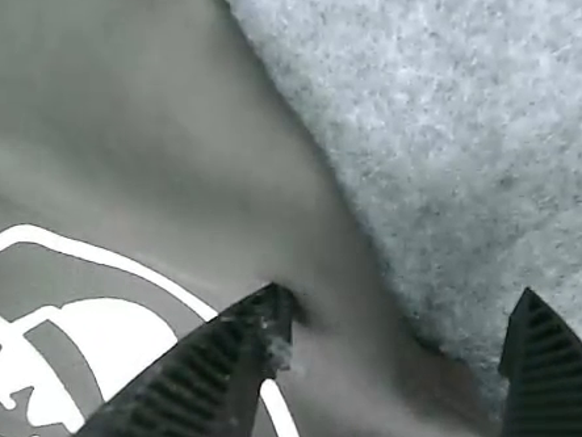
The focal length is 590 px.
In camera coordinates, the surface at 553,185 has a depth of 5.0 in.
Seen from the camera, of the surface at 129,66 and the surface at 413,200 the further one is the surface at 413,200.
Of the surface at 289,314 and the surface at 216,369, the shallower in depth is the surface at 216,369.
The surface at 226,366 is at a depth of 4.1 in.
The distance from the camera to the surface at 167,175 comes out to 4.6 in.
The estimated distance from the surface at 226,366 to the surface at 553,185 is 3.1 in.
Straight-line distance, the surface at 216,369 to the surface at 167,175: 1.5 in.
